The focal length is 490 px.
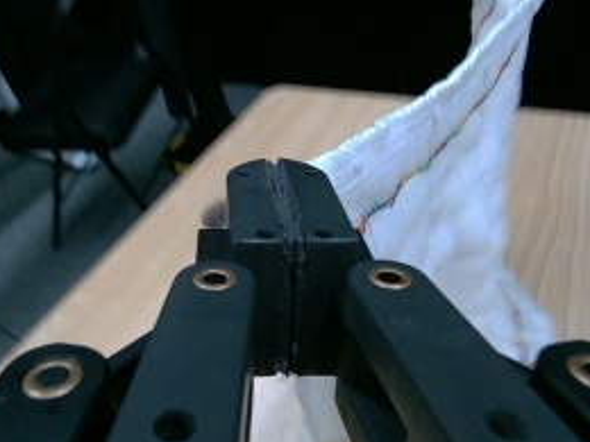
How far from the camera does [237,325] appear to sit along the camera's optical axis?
0.067 meters

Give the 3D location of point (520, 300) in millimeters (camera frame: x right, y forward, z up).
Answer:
(159, 371, -57)

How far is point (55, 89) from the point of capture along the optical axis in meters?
1.150

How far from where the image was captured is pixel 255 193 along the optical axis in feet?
0.343

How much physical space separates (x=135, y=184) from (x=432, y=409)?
66.47 inches

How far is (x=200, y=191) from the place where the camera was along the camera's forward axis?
0.527m

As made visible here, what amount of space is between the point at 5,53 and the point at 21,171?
451 mm

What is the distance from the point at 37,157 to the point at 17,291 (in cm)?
74.3

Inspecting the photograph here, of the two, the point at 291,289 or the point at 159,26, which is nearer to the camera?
the point at 291,289

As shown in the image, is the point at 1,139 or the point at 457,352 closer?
the point at 457,352

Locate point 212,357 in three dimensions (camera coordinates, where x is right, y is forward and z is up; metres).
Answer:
(-0.010, 0.061, -0.017)

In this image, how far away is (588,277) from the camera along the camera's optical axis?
383mm

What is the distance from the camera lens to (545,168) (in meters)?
0.476

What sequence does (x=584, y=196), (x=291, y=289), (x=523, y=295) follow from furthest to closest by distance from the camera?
(x=584, y=196) > (x=523, y=295) > (x=291, y=289)

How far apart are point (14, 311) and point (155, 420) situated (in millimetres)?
1497

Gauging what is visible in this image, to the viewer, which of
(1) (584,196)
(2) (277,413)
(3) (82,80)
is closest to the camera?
(2) (277,413)

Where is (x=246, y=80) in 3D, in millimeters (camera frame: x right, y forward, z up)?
(-143, 1409, 406)

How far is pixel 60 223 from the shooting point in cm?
145.1

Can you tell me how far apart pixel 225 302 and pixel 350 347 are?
2.6 centimetres

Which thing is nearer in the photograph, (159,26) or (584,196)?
(584,196)

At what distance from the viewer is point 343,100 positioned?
2.021 ft

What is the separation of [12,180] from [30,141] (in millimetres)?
777

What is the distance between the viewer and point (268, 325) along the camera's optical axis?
9.1 cm
